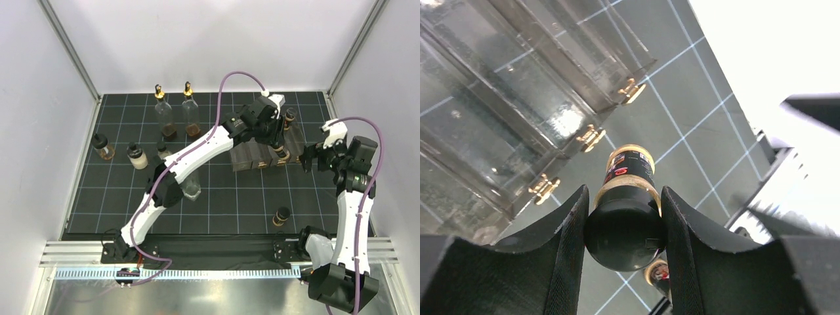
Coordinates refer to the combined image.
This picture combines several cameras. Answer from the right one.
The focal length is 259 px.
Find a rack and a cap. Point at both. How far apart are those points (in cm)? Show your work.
Rack: pixel (518, 99), depth: about 30.3 cm
Cap: pixel (624, 226), depth: about 11.6 cm
Difference across the image: about 16.4 cm
Depth difference = 30.3 - 11.6 = 18.7 cm
Straight-line distance = sqrt(difference across the image^2 + depth difference^2) = sqrt(16.4^2 + 18.7^2) = 24.9 cm
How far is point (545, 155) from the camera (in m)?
0.318
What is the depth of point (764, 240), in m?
0.499
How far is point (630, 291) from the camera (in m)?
0.381
